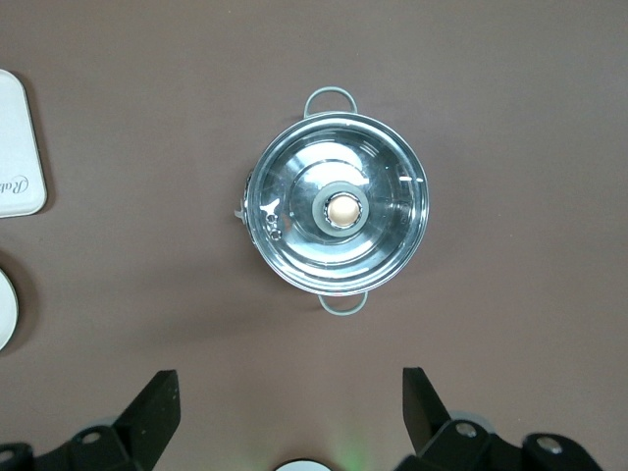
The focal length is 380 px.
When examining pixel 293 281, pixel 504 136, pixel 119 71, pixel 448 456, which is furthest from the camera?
pixel 504 136

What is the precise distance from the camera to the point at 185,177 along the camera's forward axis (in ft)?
1.999

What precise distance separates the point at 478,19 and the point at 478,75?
8.5 cm

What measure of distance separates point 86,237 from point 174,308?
18.1 centimetres

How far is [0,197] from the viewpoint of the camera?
23.40 inches

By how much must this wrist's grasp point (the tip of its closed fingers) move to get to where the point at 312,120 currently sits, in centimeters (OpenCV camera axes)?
(0.6, -21.1, 32.7)

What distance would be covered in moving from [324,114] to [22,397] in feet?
2.260

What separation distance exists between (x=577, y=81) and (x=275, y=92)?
493mm

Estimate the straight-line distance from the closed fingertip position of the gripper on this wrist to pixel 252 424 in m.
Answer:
0.582

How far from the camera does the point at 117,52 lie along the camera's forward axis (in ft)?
1.898

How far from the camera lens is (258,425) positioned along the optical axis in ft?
2.196

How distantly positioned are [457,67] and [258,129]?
13.16 inches

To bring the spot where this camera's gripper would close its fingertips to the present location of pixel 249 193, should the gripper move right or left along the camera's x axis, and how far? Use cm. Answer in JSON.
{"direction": "left", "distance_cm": 7.7}

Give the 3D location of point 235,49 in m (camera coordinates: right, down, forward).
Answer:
(-0.127, -0.291, 0.586)

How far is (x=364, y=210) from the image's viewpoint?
1.537ft

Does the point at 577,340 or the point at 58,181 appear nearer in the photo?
the point at 58,181

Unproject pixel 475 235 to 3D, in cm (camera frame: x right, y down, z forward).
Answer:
(27.0, -0.4, 64.4)

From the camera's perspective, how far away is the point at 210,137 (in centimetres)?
60.3

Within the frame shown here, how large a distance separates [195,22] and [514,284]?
0.677 metres

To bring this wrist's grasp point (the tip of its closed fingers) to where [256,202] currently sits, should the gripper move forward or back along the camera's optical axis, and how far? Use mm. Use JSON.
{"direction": "forward", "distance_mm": 348}

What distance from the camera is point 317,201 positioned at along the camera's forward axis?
1.543 ft

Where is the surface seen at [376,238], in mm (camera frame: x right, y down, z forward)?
(88, 3, 562)

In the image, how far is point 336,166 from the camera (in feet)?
1.923

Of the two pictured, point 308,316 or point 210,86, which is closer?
point 210,86

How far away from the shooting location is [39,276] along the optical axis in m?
0.619

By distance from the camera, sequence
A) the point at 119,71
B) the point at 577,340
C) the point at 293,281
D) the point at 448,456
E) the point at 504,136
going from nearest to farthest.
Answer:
the point at 448,456
the point at 293,281
the point at 119,71
the point at 504,136
the point at 577,340

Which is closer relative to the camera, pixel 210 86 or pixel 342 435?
pixel 210 86
